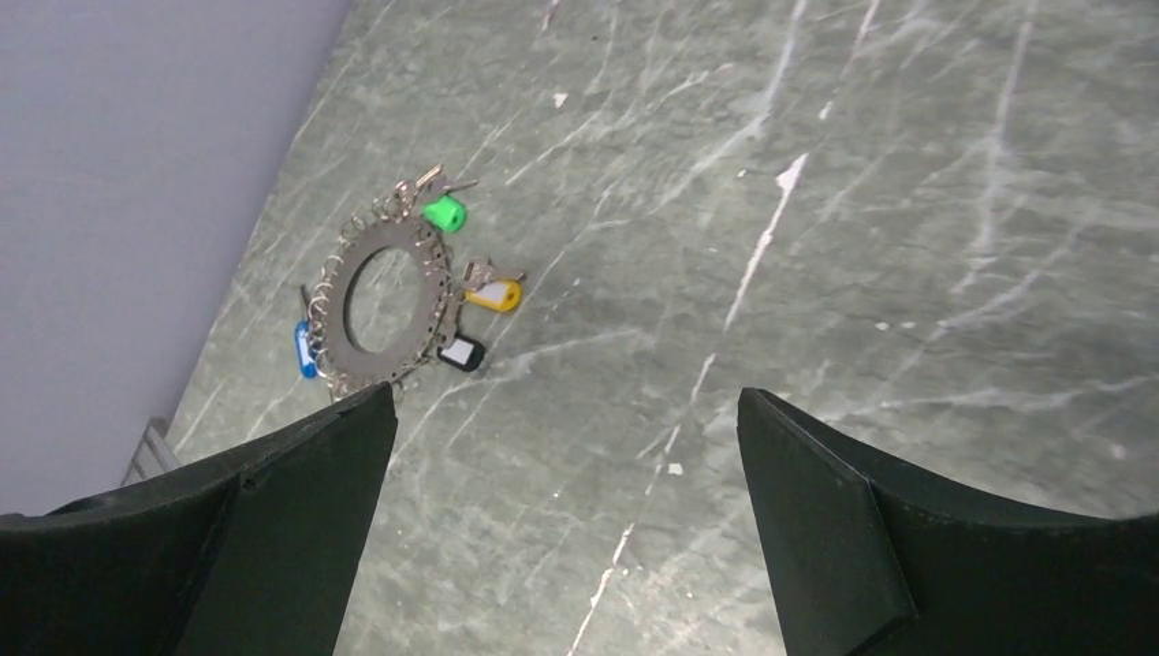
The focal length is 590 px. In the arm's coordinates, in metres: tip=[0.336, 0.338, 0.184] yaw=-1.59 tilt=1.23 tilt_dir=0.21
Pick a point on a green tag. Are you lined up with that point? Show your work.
Green tag: pixel (444, 212)
Going straight down, the gripper lands at: (771, 449)
Gap right in the picture ≈ -0.223 m
Gap up in the picture ≈ 0.183 m
Picture right, in the arm's axes = (cos(yaw), sin(yaw)) = (cos(-1.59), sin(-1.59)) = (-0.019, -1.000)
Picture up, in the arm's axes = (-sin(yaw), cos(yaw)) = (1.000, -0.019)
Move = gap right × picture right + gap up × picture up = -0.223 × (-0.019, -1.000) + 0.183 × (1.000, -0.019) = (0.187, 0.220) m
New position = tip + move = (0.336, 0.338) + (0.187, 0.220) = (0.523, 0.558) m
Distance to move = √(0.187² + 0.220²) = 0.289 m
Lined up (within 0.02 m)? 0.289 ≥ 0.02, so no
